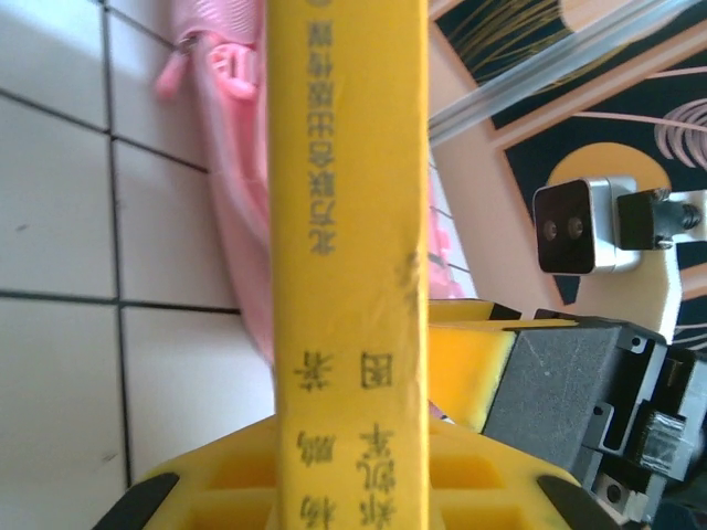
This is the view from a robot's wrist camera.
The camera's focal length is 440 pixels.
For the surface at column 127, row 277 versus the surface at column 590, row 381, the deeper object is the surface at column 127, row 277.
The surface at column 87, row 170 lies at roughly 0.227m from the camera.
The distance between the camera and the surface at column 97, row 438 comes out to 0.186m.
The distance between the camera and the surface at column 118, row 38 comes out to 0.277m.
The 3D distance between the surface at column 230, row 49 and the surface at column 97, row 438 comes to 0.226m.
From the lens, the surface at column 230, row 49 is about 0.266m away.
In camera coordinates, the surface at column 232, row 126 has a depth of 0.264m.
